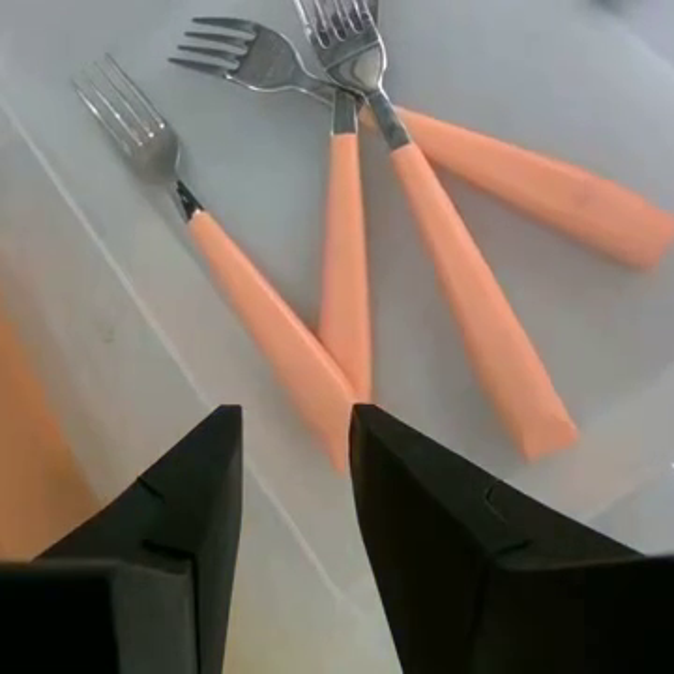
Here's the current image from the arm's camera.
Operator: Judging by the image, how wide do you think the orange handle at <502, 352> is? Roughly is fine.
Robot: 17 millimetres
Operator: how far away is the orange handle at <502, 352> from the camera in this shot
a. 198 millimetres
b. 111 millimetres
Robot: a
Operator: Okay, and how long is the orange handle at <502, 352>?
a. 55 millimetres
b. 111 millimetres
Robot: b
